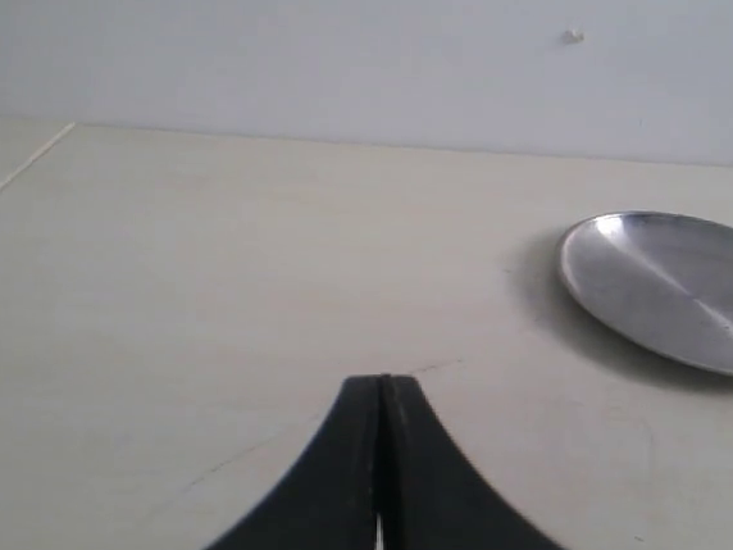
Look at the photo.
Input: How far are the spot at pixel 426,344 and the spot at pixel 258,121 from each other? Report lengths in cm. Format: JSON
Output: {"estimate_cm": 37.2}
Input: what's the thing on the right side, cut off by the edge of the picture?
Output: a round silver metal plate
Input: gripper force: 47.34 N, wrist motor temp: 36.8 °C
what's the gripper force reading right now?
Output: 47.34 N
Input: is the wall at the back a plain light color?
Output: yes, it's pale
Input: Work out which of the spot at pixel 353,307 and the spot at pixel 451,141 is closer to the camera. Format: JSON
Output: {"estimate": "spot at pixel 353,307"}
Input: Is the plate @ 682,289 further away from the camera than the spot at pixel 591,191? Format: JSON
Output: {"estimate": false}
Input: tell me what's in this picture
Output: a shiny silver metal plate sits at the right on a pale tabletop in front of a light wall, with the dark gripper poking in at the bottom.
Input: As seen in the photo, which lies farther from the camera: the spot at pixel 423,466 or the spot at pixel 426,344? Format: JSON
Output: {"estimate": "spot at pixel 426,344"}
